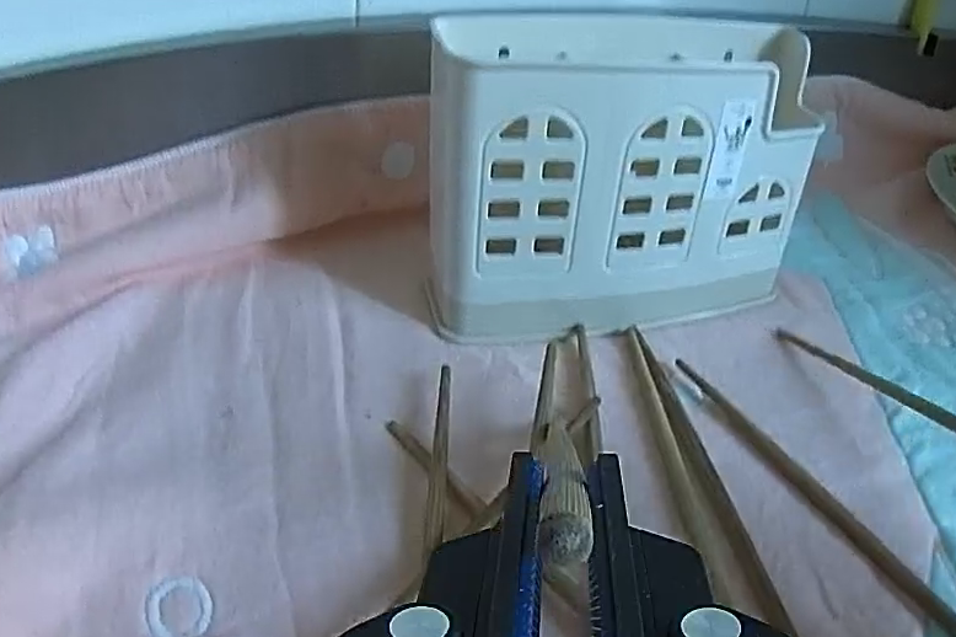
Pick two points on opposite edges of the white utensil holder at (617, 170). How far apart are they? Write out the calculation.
True span ≈ 15.6 cm
Edge pixels: (626, 16), (626, 326)
Apparent span = 326 − 16 = 310 px
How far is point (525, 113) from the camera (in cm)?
30.3
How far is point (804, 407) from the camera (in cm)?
35.2
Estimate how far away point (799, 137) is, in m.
0.359
